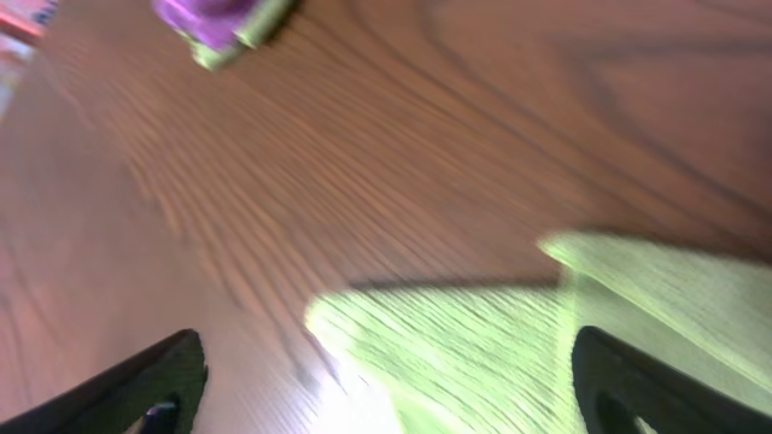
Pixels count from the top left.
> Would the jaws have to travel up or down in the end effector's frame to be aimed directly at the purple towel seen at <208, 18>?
In the tool frame, pointing straight at the purple towel seen at <208, 18> requires the gripper to move up.
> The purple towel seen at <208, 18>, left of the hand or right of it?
Compared with the jaws, the purple towel seen at <208, 18> is off to the left.
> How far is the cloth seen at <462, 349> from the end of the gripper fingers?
The Euclidean distance from the gripper fingertips to the cloth seen at <462, 349> is 12.2 centimeters.
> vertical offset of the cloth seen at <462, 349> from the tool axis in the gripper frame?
The TCP, moving up or down in the gripper frame to center on the cloth seen at <462, 349>, needs to go 7.7 centimeters down.
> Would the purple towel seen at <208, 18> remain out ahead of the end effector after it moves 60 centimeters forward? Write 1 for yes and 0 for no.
0
